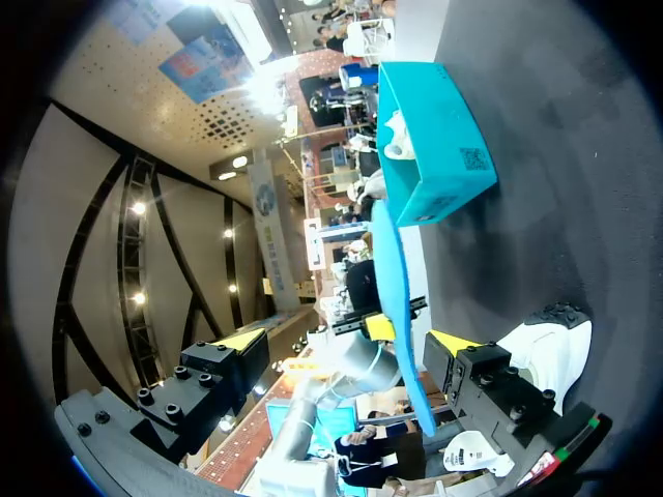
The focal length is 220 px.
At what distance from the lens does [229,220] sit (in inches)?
257.73

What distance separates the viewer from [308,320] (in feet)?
22.547

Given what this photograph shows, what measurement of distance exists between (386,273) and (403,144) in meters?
0.421

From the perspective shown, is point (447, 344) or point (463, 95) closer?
point (447, 344)

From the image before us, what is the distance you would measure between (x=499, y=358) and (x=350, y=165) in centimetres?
662.7

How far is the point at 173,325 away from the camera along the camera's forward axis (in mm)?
3545

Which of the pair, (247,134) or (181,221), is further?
(247,134)

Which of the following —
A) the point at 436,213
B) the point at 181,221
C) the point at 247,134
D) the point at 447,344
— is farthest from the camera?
the point at 247,134

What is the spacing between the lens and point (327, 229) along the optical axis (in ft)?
9.729

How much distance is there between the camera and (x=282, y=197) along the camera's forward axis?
6.518 meters

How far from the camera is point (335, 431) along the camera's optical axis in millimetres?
1165

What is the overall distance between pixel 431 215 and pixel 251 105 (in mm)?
6387

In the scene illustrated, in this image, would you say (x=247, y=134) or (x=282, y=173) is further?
(x=282, y=173)

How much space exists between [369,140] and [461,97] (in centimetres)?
416.4

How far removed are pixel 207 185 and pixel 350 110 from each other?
16.625 feet

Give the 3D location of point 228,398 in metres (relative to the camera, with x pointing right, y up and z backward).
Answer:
(-0.046, -0.056, -0.062)

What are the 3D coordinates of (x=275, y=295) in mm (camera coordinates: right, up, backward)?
(-2397, -1374, -6951)

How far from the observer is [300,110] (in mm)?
5184

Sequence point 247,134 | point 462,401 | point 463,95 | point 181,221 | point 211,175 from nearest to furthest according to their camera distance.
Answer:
point 462,401 → point 463,95 → point 181,221 → point 247,134 → point 211,175

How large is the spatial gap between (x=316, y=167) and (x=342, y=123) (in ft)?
5.212

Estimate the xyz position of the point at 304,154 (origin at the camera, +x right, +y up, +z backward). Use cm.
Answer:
(-131.3, 308.2, -615.0)

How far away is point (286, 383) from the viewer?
4.221 m

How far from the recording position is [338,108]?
5242 mm
